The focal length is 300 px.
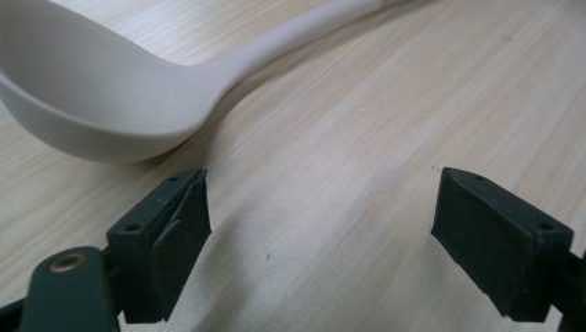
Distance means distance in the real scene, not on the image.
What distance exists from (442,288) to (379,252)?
2.5 cm

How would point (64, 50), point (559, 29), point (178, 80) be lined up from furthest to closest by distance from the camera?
point (559, 29)
point (178, 80)
point (64, 50)

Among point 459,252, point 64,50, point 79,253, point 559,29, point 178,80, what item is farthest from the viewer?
point 559,29

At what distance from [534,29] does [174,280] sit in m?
0.220

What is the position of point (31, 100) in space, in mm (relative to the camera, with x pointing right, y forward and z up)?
(-79, 90, 20)

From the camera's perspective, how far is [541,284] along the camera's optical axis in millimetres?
63

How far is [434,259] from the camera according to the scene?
0.113 m

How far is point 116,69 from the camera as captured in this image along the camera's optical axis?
0.132 m

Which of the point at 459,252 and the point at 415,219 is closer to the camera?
the point at 459,252

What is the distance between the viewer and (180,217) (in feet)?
0.253

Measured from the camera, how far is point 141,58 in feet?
0.480

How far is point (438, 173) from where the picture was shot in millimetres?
129

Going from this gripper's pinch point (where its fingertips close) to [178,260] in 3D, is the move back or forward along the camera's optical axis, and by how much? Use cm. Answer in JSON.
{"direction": "back", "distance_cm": 3.8}

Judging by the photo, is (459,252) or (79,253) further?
(459,252)

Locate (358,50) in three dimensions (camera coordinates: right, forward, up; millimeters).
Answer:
(36, 164, 64)

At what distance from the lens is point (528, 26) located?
0.172 m

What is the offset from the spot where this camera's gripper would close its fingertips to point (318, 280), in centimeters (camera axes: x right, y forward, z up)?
(0.0, -0.3, -3.5)

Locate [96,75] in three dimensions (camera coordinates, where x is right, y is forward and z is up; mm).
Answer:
(-82, 124, 38)

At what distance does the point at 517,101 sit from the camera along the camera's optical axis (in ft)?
0.480

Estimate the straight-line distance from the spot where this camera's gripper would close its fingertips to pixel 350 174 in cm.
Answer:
2.2

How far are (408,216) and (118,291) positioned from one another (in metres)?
0.102

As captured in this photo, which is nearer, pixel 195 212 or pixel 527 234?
pixel 527 234

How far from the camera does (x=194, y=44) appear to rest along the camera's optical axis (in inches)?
6.66

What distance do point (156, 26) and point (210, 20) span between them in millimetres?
32

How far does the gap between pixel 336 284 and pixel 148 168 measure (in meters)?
0.095

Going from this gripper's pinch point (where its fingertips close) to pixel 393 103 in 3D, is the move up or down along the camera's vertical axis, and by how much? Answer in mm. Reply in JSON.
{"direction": "up", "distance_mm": 38}
